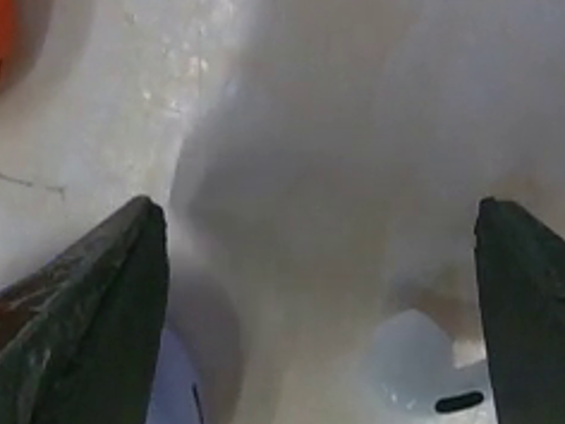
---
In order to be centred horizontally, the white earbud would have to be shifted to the left.
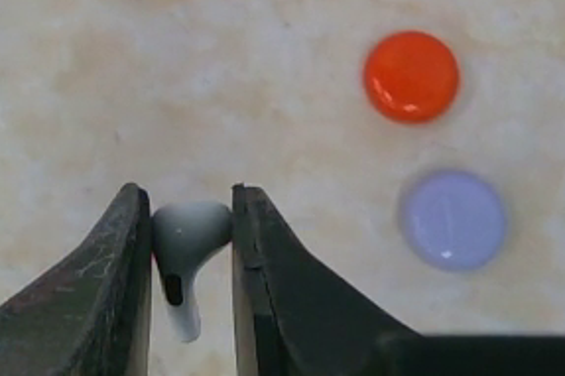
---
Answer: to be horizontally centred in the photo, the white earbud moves right.
